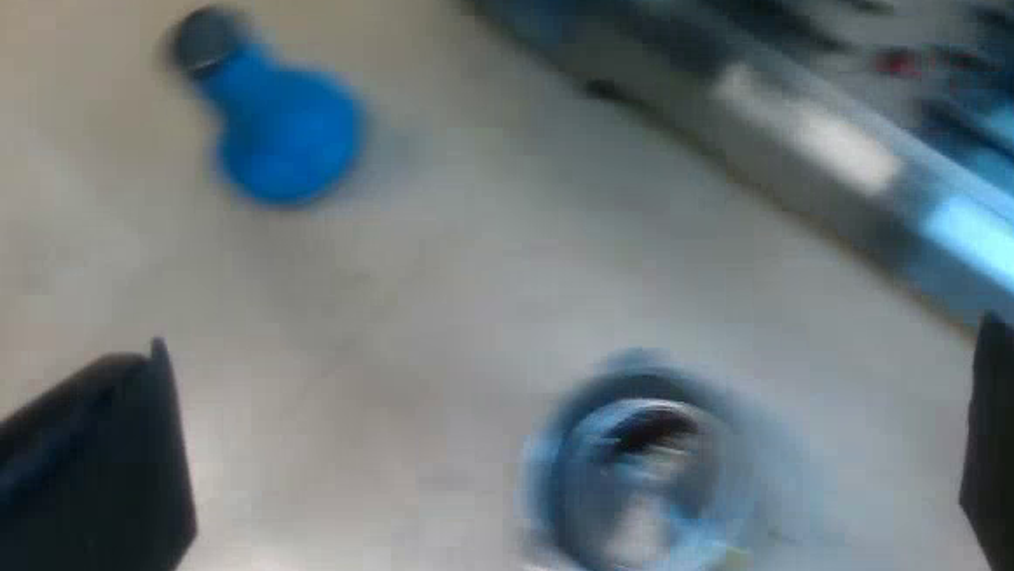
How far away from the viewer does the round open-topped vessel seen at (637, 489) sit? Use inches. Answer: 11.7in
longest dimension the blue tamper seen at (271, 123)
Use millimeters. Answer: 71mm
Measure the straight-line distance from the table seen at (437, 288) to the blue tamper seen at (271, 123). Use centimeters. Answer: 7.6cm
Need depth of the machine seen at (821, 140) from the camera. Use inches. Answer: 11.6in
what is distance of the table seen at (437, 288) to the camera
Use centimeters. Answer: 34.8cm
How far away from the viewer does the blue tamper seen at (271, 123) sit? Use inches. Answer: 13.6in
